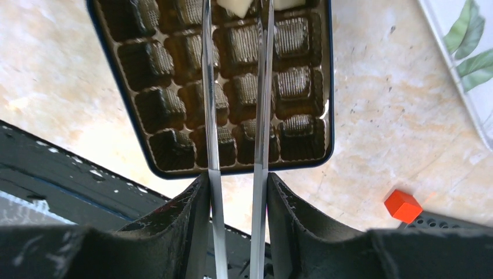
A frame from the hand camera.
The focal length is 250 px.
1. quick one: x, y, z of the brown cell insert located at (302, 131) from the camera in m? axes x right, y forward, z up.
(0.053, 0.240, 0.010)
